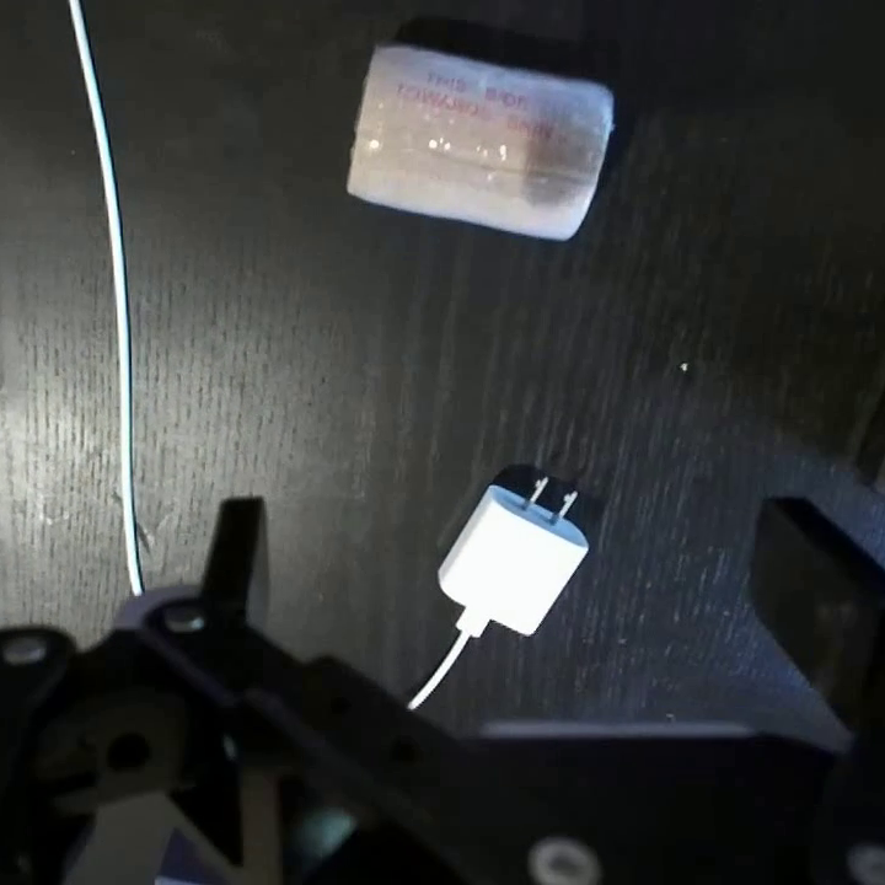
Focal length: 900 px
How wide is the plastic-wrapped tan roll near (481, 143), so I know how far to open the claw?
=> about 4.7 centimeters
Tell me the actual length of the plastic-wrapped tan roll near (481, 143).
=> about 7.7 centimeters
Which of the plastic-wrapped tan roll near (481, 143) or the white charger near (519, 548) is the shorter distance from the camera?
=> the plastic-wrapped tan roll
